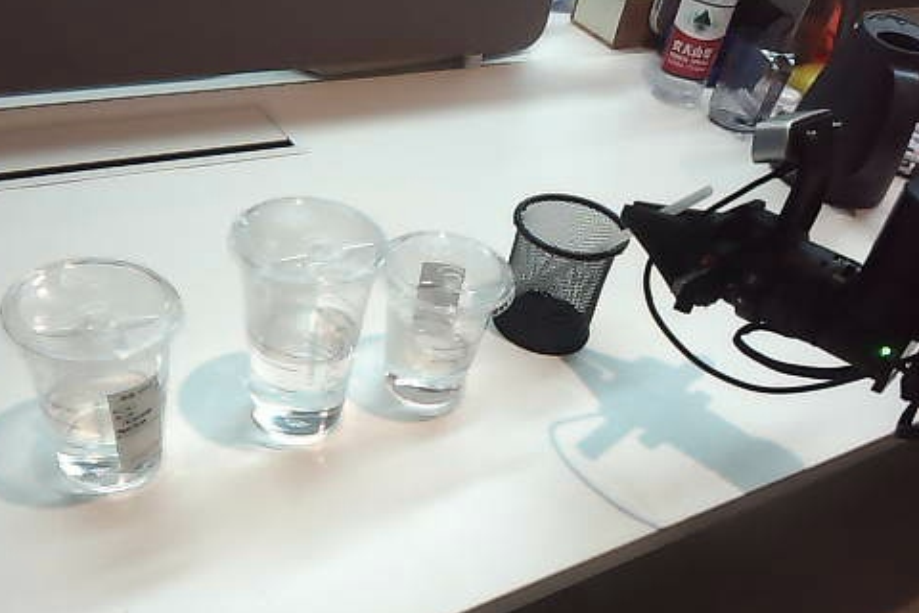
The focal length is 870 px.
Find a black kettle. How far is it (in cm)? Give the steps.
Position in the image: (874, 77)
Edges: (812, 87), (913, 129)
Apparent size = √((913 − 812)² + (129 − 87)²) = 109 px
Real size ≈ 11.7 cm
Depth = focal length × real size ÷ apparent size = 870 × 11.7 ÷ 109 = 93.4 cm
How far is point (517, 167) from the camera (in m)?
0.96
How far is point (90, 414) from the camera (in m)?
0.50
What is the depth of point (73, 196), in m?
0.79
